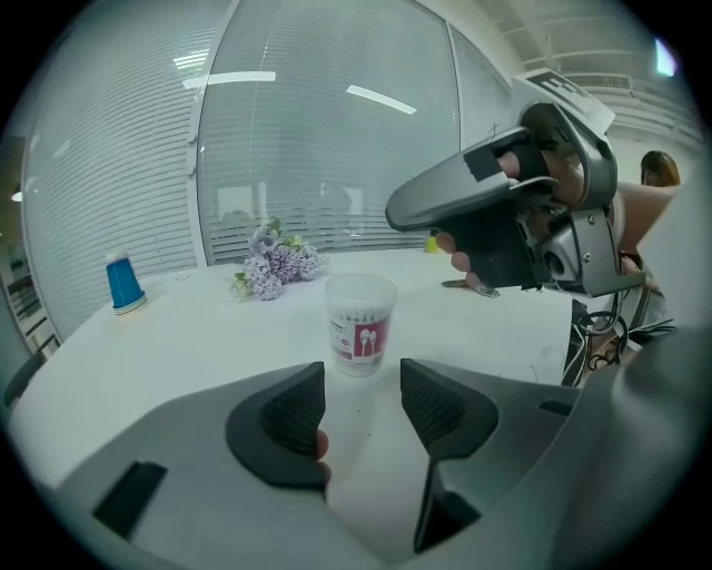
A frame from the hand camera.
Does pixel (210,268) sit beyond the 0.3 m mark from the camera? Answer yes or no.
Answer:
yes
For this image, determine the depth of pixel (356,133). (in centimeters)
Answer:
Roughly 45.5 cm.
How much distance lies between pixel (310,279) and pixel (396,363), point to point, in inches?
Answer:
About 9.6 in.
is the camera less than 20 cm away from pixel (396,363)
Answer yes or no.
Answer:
yes
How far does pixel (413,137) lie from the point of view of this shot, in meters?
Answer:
Approximately 0.534 m.
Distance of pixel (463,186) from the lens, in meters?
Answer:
The depth is 0.073 m.
